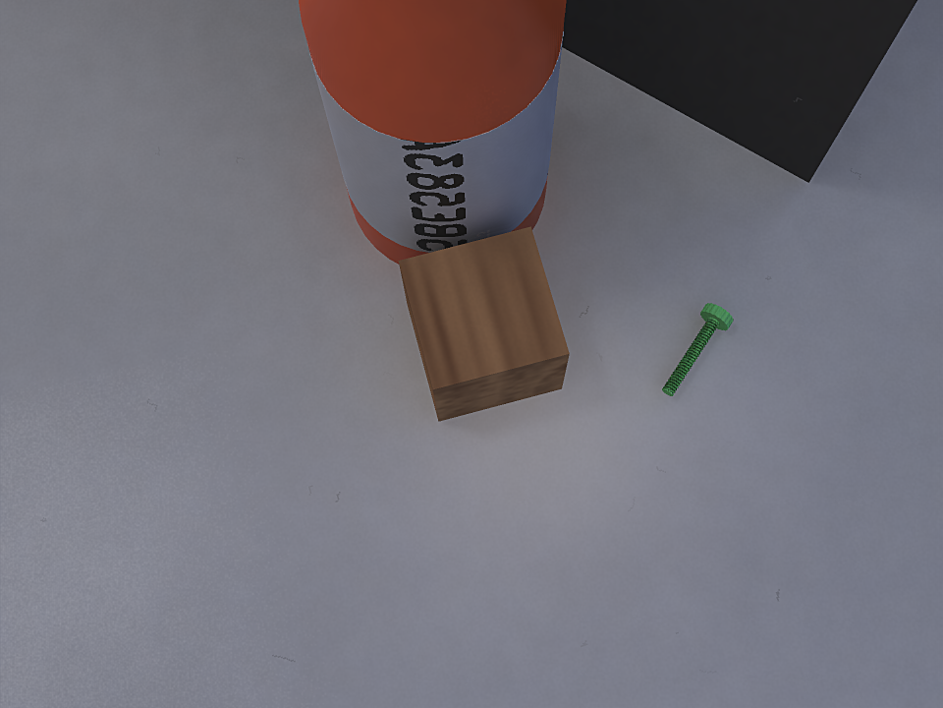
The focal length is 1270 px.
Input: Camera distance of the bolt seen at x=712, y=323? Use inches. No need to be exact. Answer in JSON.
Output: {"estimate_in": 11}
Input: Camera distance of point x=551, y=352? Use inches. No need to be exact. Answer in JSON.
Output: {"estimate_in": 10}
Input: Camera distance of point x=485, y=154? Use inches. No need to be exact. Answer in JSON.
Output: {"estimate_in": 9}
Input: Camera distance of the block seen at x=485, y=324? Use inches. No need to be exact. Answer in JSON.
Output: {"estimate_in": 10}
Input: Camera distance of point x=410, y=373? Use inches. No need to be exact. Answer in JSON.
Output: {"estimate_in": 11}
Input: Camera distance of point x=328, y=491? Use inches. No need to be exact. Answer in JSON.
Output: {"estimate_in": 11}
